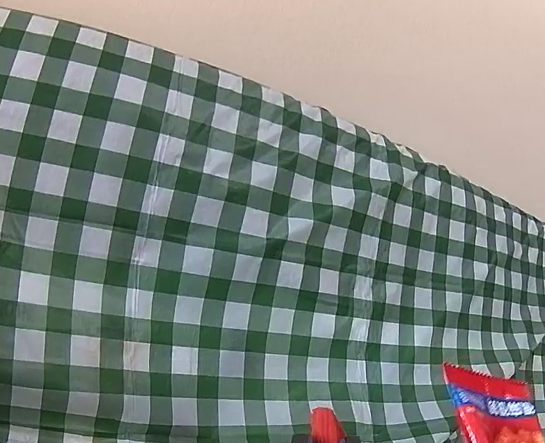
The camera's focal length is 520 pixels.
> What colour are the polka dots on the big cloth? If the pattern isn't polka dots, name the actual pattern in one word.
Checked
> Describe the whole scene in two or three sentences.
A large checked cloth with folds and creases fills most of the view, with a plain pale surface above it. At the bottom right is part of a shiny packet with a printed label, and a gripper tip pokes up from the bottom edge.
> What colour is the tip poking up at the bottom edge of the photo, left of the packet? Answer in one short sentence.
The tip is red.
> Do you think pixel (280, 176) or pixel (124, 180) is closer to the camera? Reply in plain English.
The nearer one is pixel (124, 180).
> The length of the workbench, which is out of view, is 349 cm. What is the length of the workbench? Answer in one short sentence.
The workbench is 349 cm long.
